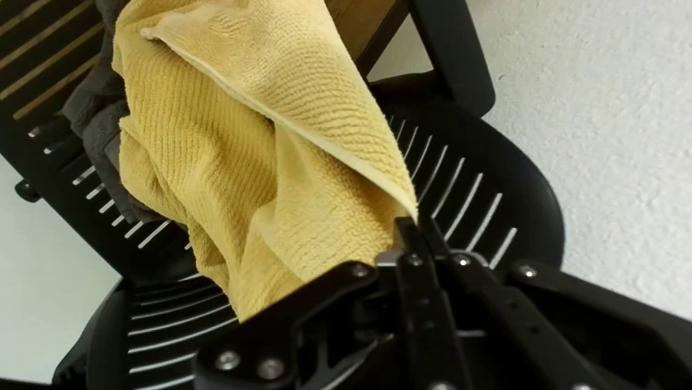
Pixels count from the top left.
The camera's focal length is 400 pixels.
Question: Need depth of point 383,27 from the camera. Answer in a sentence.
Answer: The distance from the camera to point 383,27 comes out to 41.3 inches.

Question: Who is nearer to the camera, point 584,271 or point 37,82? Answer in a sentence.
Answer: Between point 584,271 and point 37,82, the one that comes first in depth is point 584,271.

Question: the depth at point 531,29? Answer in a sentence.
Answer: In camera coordinates, point 531,29 has a depth of 24.6 inches.

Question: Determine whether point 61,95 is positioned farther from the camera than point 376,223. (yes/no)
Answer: yes

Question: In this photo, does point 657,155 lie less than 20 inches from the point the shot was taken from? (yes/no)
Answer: yes

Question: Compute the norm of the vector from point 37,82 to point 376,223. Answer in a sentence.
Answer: The vector from point 37,82 to point 376,223 has a length of 21.0 inches.

